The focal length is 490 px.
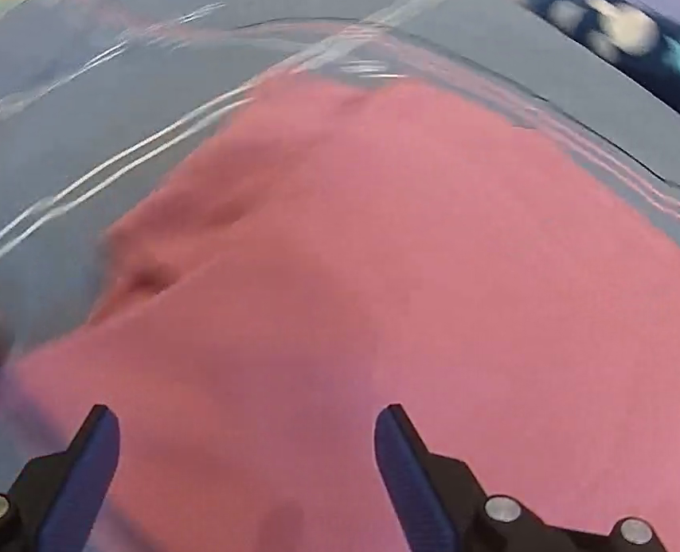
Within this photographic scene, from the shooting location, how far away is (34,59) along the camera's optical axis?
0.455 metres

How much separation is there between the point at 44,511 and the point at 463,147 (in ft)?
0.855

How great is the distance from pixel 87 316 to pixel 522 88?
319 millimetres

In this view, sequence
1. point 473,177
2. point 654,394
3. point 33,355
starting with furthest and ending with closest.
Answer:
point 473,177, point 654,394, point 33,355

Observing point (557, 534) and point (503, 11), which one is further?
point (503, 11)

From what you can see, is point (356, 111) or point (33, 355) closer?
point (33, 355)

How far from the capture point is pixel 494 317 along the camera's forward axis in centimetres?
20.4

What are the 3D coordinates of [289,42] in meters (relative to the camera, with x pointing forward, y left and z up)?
(0.343, 0.032, 0.178)

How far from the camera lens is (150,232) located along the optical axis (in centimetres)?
19.8

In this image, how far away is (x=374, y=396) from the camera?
0.583ft

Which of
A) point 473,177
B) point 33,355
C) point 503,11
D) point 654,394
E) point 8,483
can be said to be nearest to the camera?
point 8,483

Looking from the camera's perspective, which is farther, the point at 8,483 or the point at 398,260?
the point at 398,260

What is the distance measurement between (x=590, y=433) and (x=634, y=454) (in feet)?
0.089

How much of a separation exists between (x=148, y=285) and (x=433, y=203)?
13.9 centimetres

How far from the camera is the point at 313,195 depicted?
22.9 centimetres

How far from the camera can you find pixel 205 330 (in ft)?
0.598

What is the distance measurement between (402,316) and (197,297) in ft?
0.272

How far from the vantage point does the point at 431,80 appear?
31.2 centimetres

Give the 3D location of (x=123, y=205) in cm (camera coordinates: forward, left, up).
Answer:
(22.1, 10.5, 3.5)

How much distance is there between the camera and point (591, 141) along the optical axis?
0.981 feet

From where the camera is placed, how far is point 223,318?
186 mm

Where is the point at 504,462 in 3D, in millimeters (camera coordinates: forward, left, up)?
(169, -64, -69)

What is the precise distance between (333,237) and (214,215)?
53 mm
